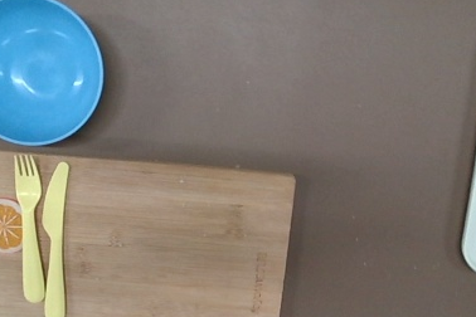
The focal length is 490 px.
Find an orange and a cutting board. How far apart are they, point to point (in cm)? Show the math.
Orange: at (1, 215), depth ≈ 49.9 cm
Cutting board: at (178, 247), depth ≈ 50.9 cm
Gap in the image plane ≈ 18.3 cm
Depth gap = 50.9 − 49.9 = 1.0 cm
Distance = √(gap in the image plane² + depth gap²) = √(18.3² + 1.0²) = 18.3 cm
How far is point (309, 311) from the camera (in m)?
0.537
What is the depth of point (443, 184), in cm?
51.3
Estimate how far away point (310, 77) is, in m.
0.493
